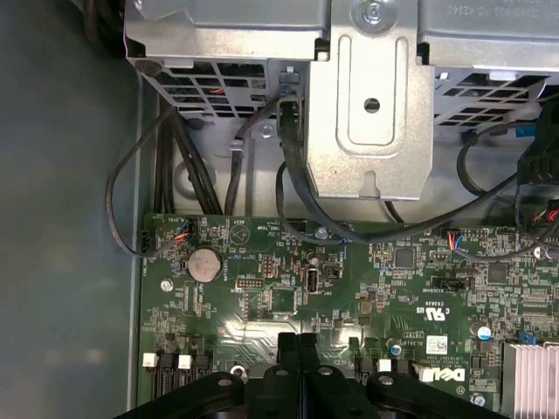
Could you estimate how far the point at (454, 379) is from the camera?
21.2 centimeters
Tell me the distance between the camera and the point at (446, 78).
14.4 centimeters
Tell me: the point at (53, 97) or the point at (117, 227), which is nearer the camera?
The point at (53, 97)
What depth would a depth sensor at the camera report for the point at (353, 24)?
13.2 centimeters
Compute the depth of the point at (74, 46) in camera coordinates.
14.1 centimeters
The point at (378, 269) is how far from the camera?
21.4 centimeters
